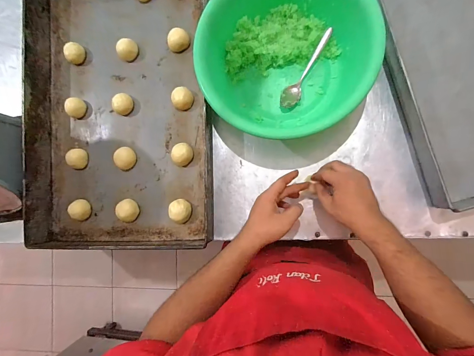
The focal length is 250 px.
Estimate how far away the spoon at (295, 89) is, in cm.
52.8
